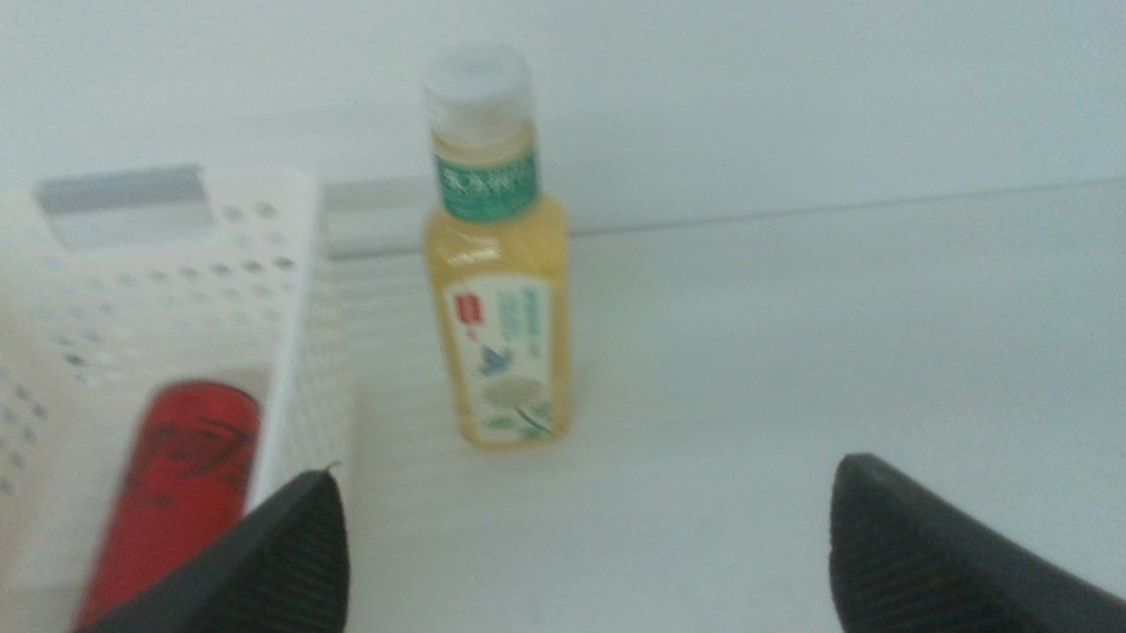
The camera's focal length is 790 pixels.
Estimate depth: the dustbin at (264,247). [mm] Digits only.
373
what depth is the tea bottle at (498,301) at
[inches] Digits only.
12.7
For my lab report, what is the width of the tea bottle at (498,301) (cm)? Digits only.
5.7
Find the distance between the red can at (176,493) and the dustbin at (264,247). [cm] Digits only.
11.6
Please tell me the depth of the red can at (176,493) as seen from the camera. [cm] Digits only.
33.3
